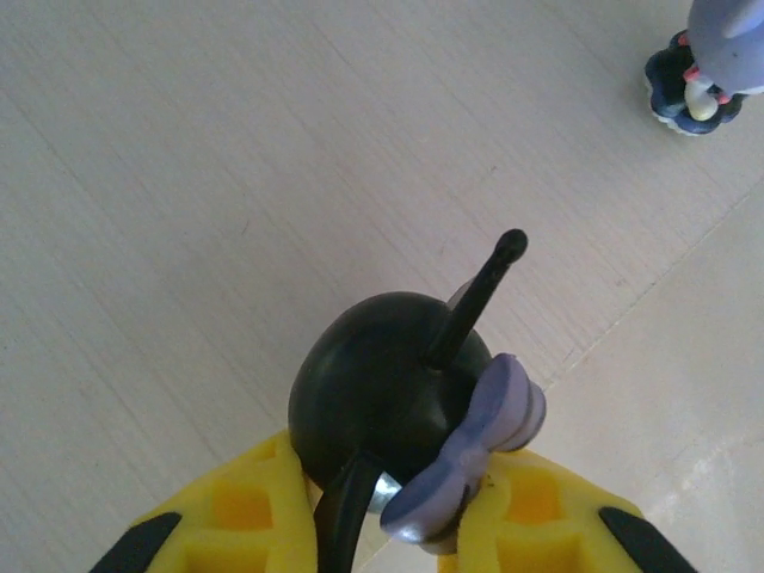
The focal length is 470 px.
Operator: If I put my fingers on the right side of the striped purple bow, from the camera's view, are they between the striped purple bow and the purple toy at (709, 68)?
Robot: Yes
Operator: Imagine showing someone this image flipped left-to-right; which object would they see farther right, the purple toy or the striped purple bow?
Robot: The striped purple bow
